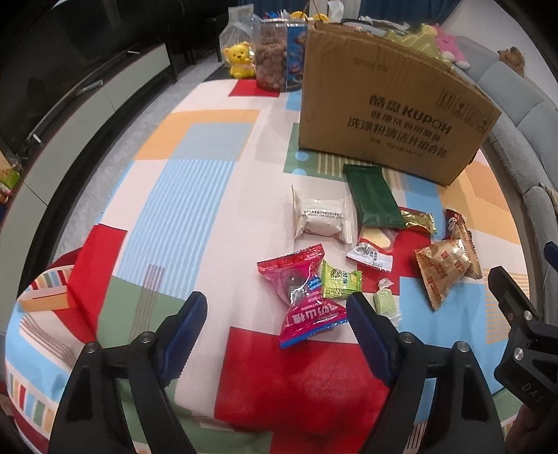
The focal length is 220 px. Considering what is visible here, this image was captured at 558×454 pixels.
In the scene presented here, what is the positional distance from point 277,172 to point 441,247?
19.8 cm

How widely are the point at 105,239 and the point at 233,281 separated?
0.179m

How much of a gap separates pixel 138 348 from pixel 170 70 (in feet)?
6.106

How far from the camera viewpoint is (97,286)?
179mm

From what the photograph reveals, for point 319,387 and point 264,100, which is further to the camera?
point 264,100

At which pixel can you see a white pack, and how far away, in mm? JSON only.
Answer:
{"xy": [323, 218], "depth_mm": 186}

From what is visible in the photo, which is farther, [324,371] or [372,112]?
[372,112]

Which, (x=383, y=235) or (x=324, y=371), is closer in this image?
(x=324, y=371)

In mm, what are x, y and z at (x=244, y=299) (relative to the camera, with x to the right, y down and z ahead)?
(-28, 54, 180)

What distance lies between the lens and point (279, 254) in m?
0.198

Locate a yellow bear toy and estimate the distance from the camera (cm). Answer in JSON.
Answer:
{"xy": [239, 59], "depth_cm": 33.1}

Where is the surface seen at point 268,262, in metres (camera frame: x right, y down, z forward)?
(-0.007, 0.020, 0.178)

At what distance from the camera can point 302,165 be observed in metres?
0.247

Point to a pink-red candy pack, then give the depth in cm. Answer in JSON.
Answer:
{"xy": [303, 297], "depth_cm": 15.2}

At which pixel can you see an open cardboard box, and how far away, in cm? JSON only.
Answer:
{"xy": [391, 115], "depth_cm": 17.7}

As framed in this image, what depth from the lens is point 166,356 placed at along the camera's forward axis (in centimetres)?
6.3

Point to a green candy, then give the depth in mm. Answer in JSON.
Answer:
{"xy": [340, 279], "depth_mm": 171}

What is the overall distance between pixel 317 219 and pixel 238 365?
0.471 feet

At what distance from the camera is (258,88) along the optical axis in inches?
13.52

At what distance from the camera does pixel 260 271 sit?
17.6 cm

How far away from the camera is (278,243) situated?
20.3 cm

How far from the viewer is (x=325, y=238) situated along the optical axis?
20.5 cm

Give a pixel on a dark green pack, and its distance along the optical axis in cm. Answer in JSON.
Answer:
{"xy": [373, 199], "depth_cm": 20.8}
